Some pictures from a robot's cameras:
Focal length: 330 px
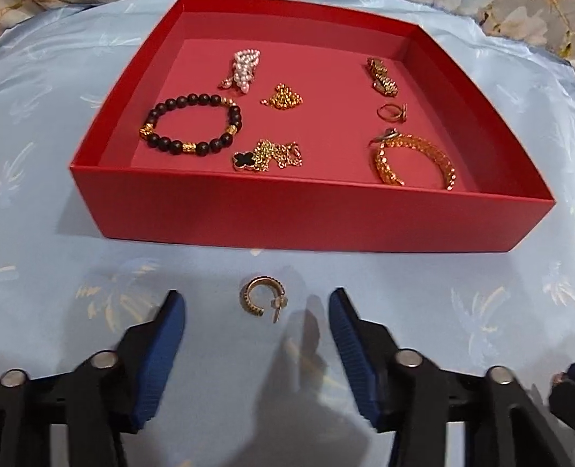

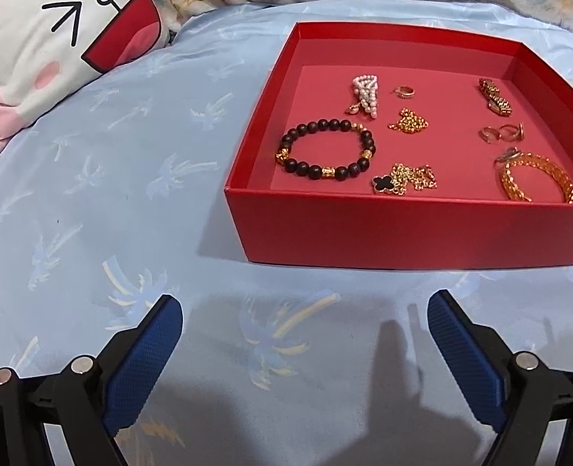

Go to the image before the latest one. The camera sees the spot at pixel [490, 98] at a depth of 0.29 m.
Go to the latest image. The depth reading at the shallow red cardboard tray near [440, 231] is 0.12 m.
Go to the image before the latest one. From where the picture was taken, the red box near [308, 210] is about 0.13 m away.
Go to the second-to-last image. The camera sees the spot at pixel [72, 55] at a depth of 0.23 m.
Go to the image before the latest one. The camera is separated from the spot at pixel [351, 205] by 0.13 m.
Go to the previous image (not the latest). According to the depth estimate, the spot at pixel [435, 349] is 0.14 m from the camera.
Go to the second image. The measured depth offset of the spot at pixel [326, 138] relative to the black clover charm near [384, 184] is 0.04 m.
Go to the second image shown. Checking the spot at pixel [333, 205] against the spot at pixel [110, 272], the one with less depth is the spot at pixel [333, 205].
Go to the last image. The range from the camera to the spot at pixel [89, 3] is 0.31 m.
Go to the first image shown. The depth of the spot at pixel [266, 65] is 0.26 m.
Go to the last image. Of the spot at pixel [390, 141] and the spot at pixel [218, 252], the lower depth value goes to the spot at pixel [218, 252].
